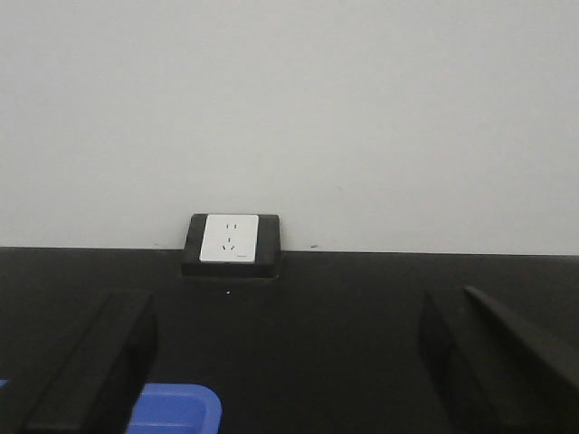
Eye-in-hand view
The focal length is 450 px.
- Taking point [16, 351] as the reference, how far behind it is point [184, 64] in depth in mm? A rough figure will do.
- 127 mm.
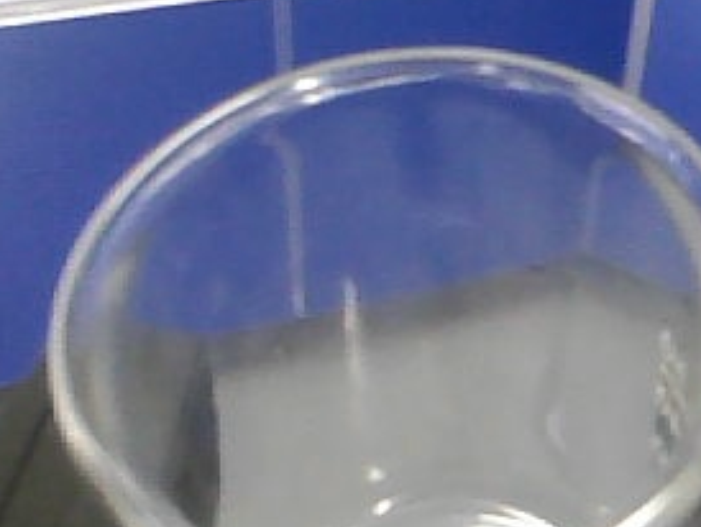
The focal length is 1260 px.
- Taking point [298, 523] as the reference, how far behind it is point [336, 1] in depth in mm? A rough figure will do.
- 1055 mm.
